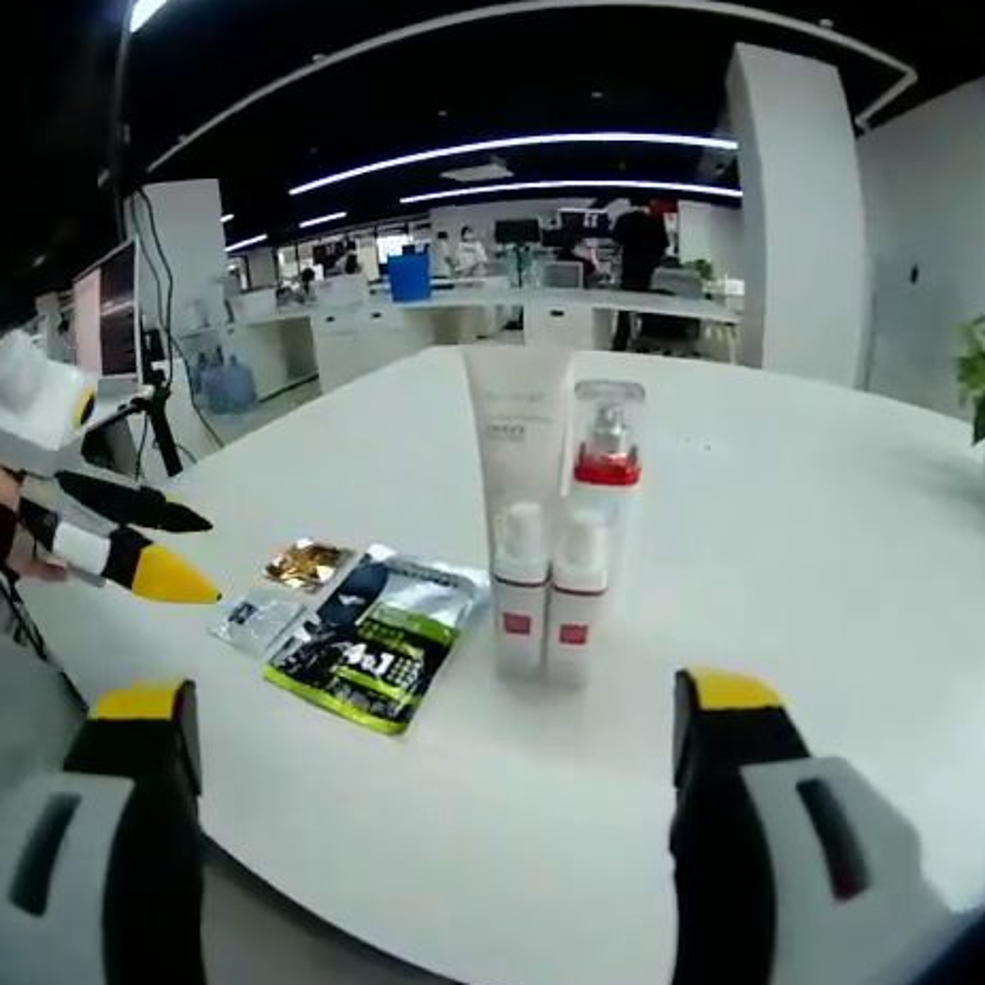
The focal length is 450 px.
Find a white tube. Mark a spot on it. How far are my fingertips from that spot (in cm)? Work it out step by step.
Where the fingertips would meet: pixel (472, 664), depth ≈ 12.8 cm
White tube: pixel (520, 384), depth ≈ 22.5 cm
Ahead = object depth - fingertip depth = 22.5 - 12.8 = 9.7 cm
Right of the fingertips ≈ 3.3 cm
Down from the fingertips ≈ -10.6 cm
Distance = √(ahead² + right² + down²) = √(9.7² + 3.3² + (-10.6)²) = 14.7 cm
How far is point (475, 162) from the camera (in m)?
4.549
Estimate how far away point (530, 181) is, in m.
4.670
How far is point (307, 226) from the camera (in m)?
5.071
